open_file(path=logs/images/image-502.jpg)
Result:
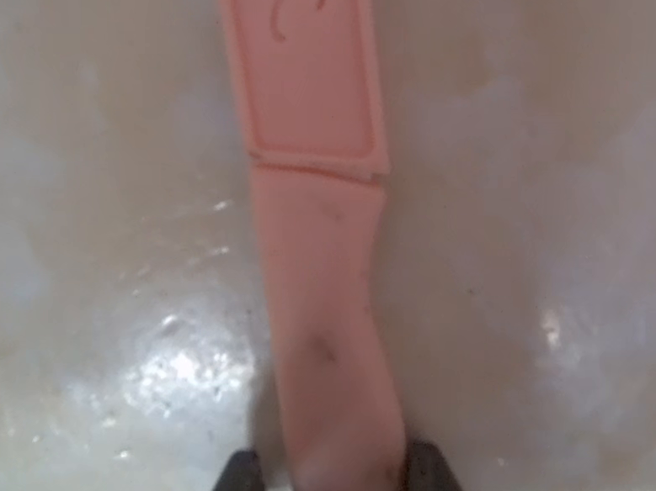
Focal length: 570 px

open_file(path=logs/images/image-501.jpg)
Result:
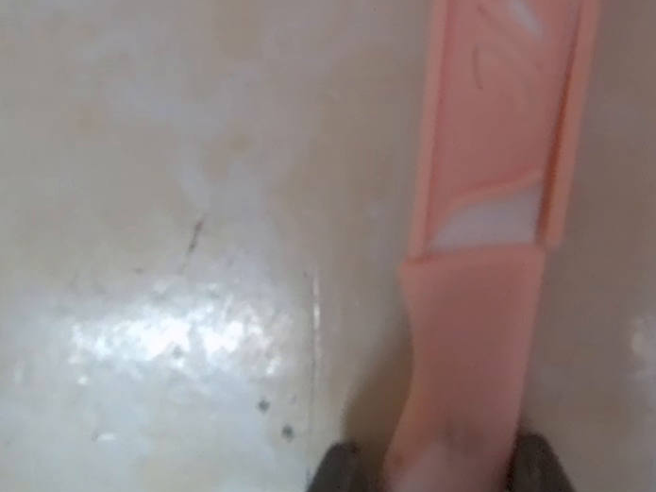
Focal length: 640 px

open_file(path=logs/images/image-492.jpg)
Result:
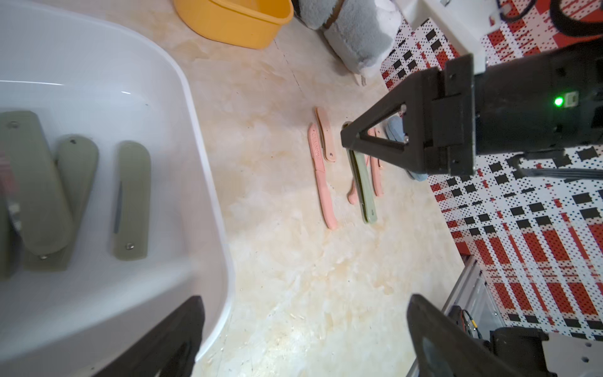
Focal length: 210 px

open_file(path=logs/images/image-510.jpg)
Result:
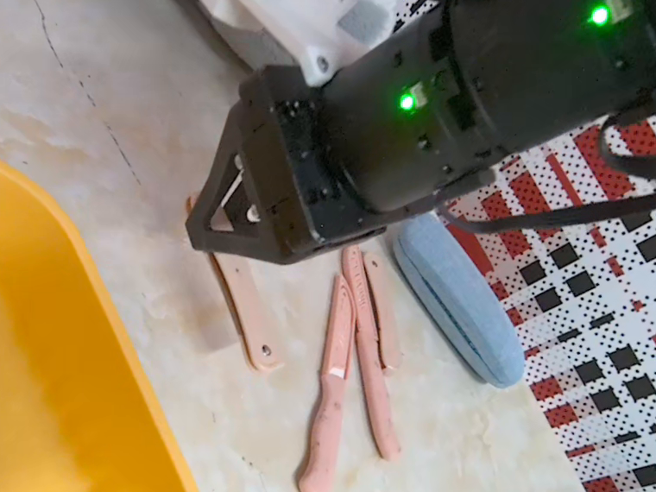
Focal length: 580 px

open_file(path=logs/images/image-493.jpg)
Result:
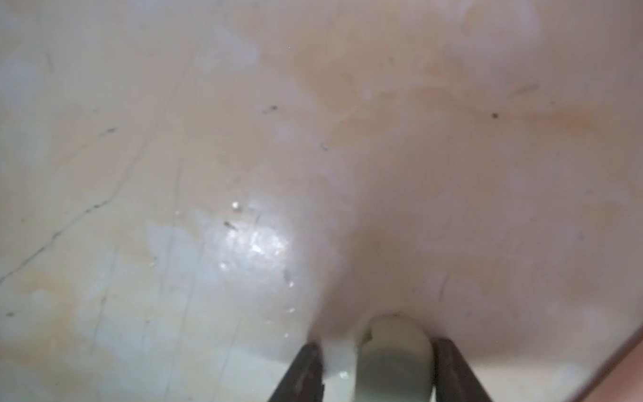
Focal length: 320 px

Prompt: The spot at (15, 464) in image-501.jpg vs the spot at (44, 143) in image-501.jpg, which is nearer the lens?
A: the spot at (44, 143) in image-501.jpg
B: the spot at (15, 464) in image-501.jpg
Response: A: the spot at (44, 143) in image-501.jpg

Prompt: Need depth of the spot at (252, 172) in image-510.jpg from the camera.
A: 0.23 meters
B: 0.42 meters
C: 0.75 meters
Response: A: 0.23 meters

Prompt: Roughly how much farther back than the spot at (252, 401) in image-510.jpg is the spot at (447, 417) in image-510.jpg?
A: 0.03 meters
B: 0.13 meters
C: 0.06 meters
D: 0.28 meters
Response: B: 0.13 meters

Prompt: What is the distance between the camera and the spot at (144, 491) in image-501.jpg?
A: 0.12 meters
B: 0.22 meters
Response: A: 0.12 meters

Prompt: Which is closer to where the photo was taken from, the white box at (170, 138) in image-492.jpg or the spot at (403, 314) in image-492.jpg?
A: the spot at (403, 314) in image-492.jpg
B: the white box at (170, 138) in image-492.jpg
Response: B: the white box at (170, 138) in image-492.jpg

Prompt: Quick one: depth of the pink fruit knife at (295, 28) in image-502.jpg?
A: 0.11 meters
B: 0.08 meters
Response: B: 0.08 meters

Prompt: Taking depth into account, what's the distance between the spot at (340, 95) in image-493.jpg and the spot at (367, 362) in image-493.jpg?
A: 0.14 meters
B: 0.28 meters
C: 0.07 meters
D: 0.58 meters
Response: C: 0.07 meters

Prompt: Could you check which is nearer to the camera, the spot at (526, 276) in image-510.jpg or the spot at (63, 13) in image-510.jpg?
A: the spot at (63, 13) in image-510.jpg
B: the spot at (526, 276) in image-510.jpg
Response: A: the spot at (63, 13) in image-510.jpg

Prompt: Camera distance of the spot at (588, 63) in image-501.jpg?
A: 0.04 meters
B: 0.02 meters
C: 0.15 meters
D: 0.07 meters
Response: D: 0.07 meters

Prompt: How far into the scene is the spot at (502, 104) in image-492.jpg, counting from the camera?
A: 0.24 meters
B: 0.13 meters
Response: B: 0.13 meters

